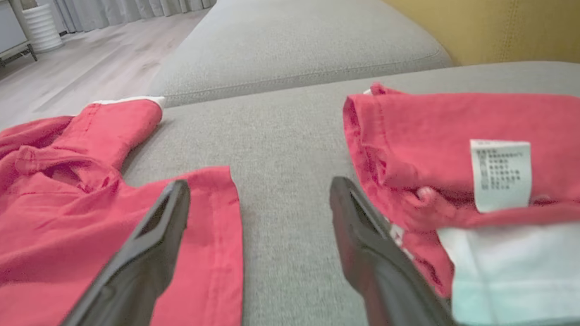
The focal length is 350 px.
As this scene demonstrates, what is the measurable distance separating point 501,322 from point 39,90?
2353mm

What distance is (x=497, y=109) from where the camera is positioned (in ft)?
0.789

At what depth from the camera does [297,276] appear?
0.189 meters

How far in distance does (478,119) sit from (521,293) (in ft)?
0.368

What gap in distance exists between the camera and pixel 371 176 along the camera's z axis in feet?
0.739

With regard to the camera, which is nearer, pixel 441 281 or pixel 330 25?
pixel 441 281

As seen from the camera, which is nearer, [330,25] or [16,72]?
[330,25]

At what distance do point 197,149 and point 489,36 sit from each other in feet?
1.620

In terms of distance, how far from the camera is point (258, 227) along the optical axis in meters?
0.218

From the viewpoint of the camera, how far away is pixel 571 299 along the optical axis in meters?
0.164

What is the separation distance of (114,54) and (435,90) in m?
2.524

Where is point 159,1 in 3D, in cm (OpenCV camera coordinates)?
(-129.9, -162.0, 333.7)

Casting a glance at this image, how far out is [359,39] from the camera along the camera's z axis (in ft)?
2.051

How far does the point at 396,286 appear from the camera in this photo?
77 millimetres

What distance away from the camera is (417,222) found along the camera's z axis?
0.180 metres

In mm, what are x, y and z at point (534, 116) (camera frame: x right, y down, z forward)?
(155, -30, 235)

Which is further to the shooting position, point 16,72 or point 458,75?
point 16,72
